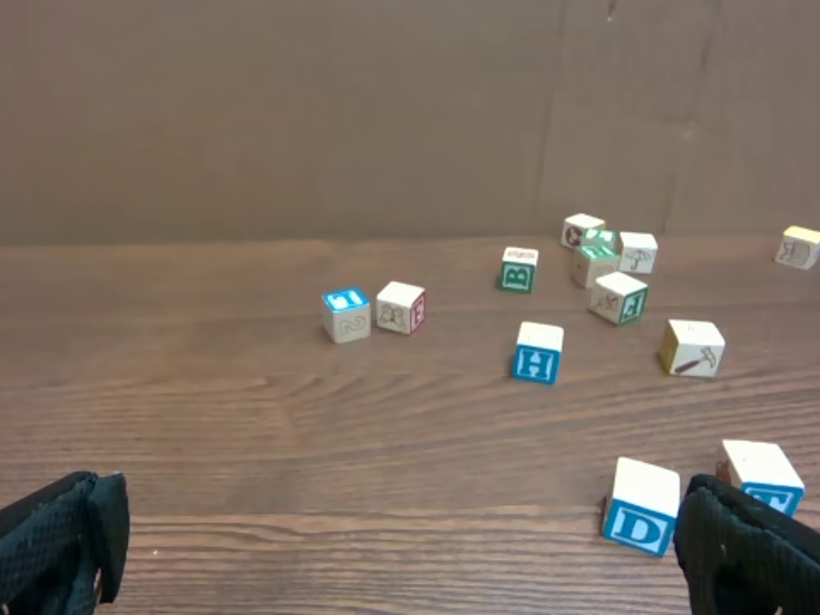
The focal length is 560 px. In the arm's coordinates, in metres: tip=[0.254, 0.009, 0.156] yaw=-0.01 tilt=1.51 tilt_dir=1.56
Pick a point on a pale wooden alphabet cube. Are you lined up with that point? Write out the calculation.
Pale wooden alphabet cube: pixel (400, 299)
Going straight down, the gripper lands: below the picture
Offset right in the picture ≈ 0.014 m
Offset up in the picture ≈ 0.319 m
Picture right, in the arm's axes = (cos(yaw), sin(yaw)) = (cos(-0.01), sin(-0.01)) = (1.000, -0.010)
Picture up, in the arm's axes = (-sin(yaw), cos(yaw)) = (0.010, 1.000)
Move = offset right * picture right + offset up * picture up = 0.014 * (1.000, -0.010) + 0.319 * (0.010, 1.000) = (0.017, 0.319) m
Target = tip + move = (0.254, 0.009) + (0.017, 0.319) = (0.271, 0.328) m
Length of the move = sqrt(0.017^2 + 0.319^2) = 0.319 m
Lined up (within 0.02 m)? 0.319 >= 0.02, so no
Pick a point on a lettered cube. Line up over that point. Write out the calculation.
Lettered cube: pixel (636, 509)
Going straight down, the gripper lands: below the picture
Offset right in the picture ≈ 0.121 m
Offset up in the picture ≈ 0.115 m
Picture right, in the arm's axes = (cos(yaw), sin(yaw)) = (cos(-0.01), sin(-0.01)) = (1.000, -0.010)
Picture up, in the arm's axes = (-sin(yaw), cos(yaw)) = (0.010, 1.000)
Move = offset right * picture right + offset up * picture up = 0.121 * (1.000, -0.010) + 0.115 * (0.010, 1.000) = (0.122, 0.114) m
Target = tip + move = (0.254, 0.009) + (0.122, 0.114) = (0.376, 0.123) m
Length of the move = sqrt(0.122^2 + 0.114^2) = 0.167 m
Lined up to begin with (within 0.02 m)? 0.167 >= 0.02, so no
